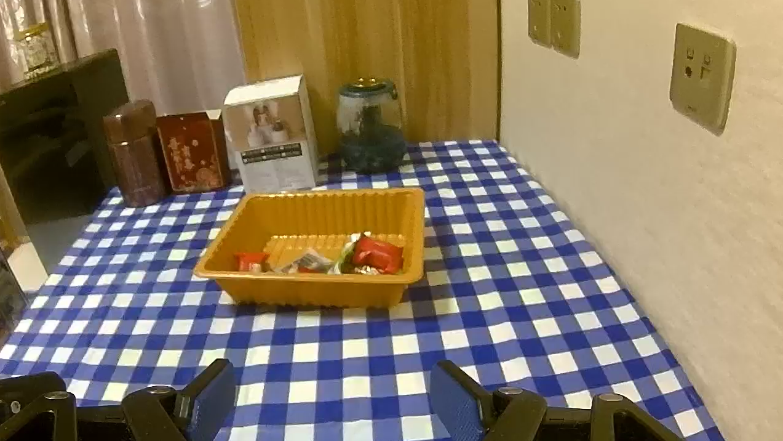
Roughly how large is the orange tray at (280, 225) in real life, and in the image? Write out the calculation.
Actual size ≈ 27.1 cm
Opposite edges: (208, 247), (423, 247)
Apparent size = 423 - 208 = 215 px
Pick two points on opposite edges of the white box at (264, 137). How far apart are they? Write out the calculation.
Actual size ≈ 14.9 cm
Opposite edges: (229, 144), (313, 129)
Apparent size = √((313 - 229)² + (144 - 129)²) = 85 px
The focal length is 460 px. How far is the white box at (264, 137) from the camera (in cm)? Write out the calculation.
Depth = focal length · actual size / apparent size = 460 · 14.9 / 85 = 80.6 cm
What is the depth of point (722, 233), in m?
0.315
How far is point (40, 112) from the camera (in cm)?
90.2
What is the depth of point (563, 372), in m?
0.417
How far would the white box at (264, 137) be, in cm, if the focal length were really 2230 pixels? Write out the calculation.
Depth = focal length · actual size / apparent size = 2230 · 14.9 / 85 = 390.9 cm
